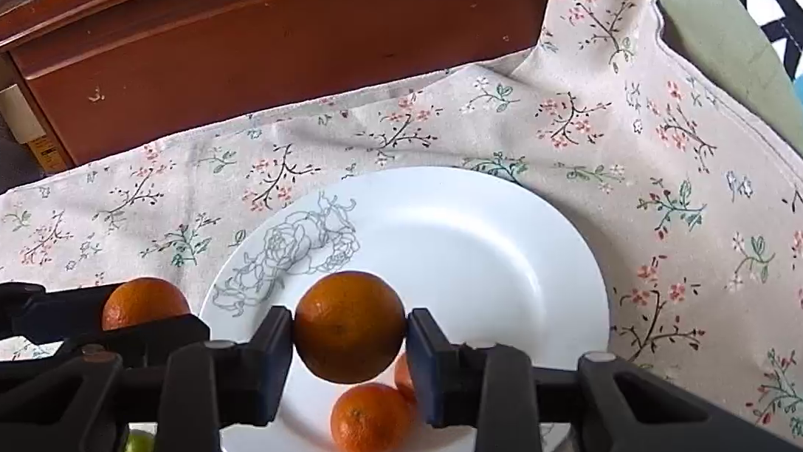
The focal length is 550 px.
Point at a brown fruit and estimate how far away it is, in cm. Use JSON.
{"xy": [142, 299], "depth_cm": 18.1}
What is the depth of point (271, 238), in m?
0.32
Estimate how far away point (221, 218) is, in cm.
36.2
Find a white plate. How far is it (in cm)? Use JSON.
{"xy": [466, 246], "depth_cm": 29.1}
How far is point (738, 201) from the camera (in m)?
0.22
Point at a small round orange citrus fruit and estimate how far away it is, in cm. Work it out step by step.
Location: (351, 319)
Opposite edges: (349, 271), (349, 383)
Size in the image = 383 - 271 = 112 px
Physical size ~ 2.9 cm
Depth = focal length * physical size / size in the image = 550 * 2.9 / 112 = 14.2 cm
